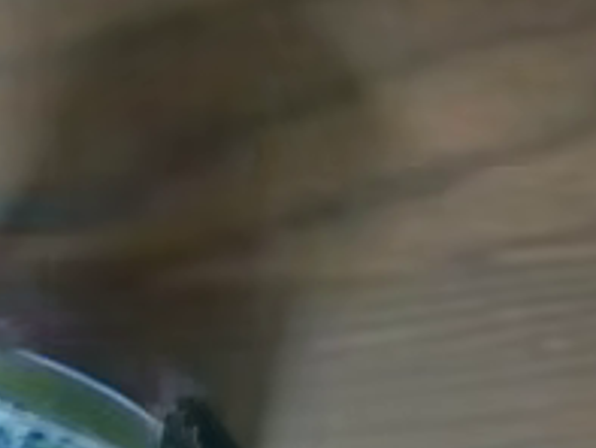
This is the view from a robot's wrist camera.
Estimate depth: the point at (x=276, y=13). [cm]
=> 21.9 cm.
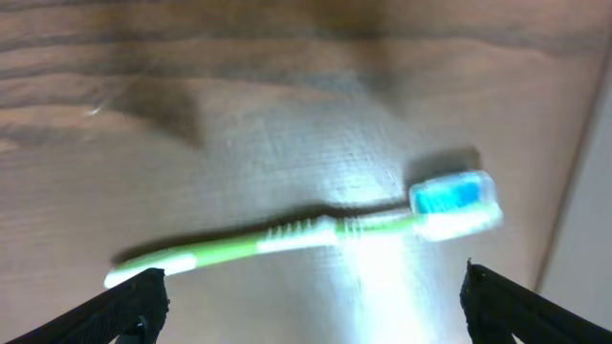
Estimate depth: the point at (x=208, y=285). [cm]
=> 17.0 cm.
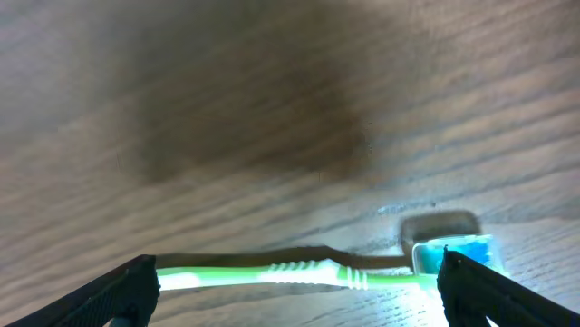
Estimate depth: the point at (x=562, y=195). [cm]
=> 13.0 cm.
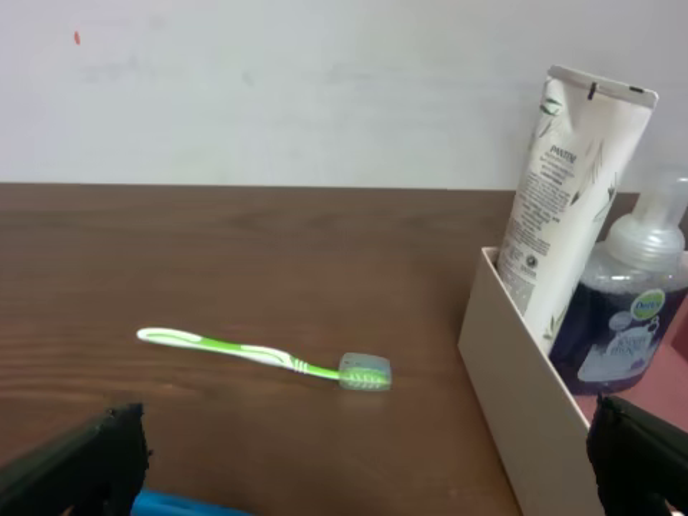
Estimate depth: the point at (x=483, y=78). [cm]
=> 56.2 cm.
